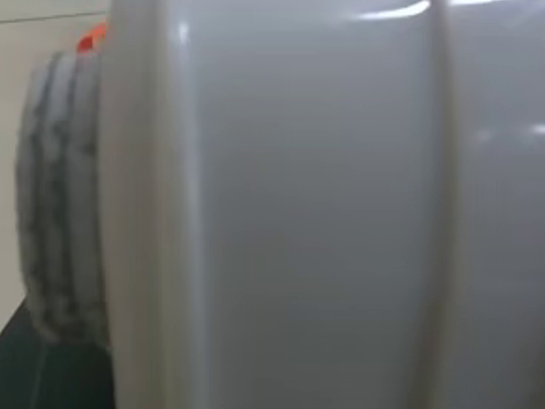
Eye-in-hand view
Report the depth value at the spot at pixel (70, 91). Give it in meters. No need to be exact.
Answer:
0.06 meters
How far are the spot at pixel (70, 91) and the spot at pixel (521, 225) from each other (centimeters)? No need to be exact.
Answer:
4 centimeters
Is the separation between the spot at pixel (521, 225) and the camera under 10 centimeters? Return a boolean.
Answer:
True
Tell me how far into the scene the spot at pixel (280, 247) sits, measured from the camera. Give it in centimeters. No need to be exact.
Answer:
5 centimeters
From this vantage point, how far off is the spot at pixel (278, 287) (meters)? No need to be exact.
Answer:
0.06 meters
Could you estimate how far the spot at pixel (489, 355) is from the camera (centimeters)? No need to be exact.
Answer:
6 centimeters
